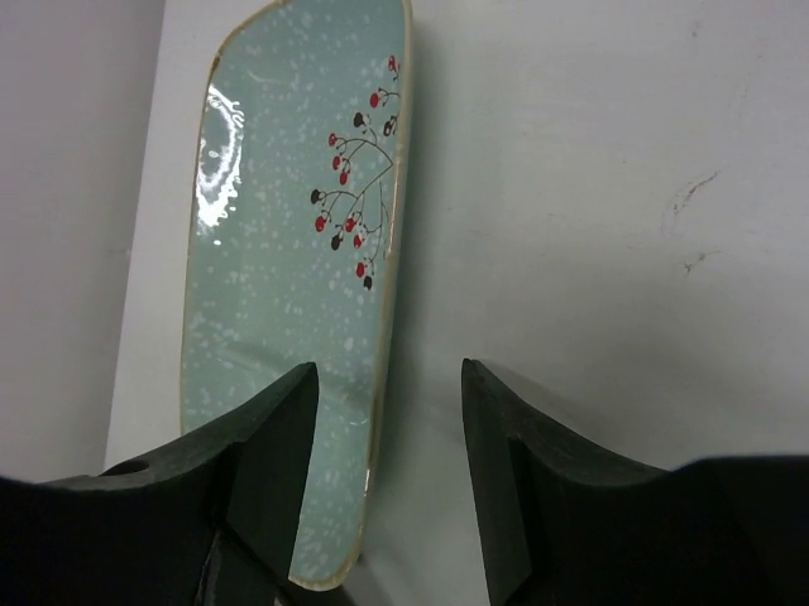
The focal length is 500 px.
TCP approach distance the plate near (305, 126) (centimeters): 10.8
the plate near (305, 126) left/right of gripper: left
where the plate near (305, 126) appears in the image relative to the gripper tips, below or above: above
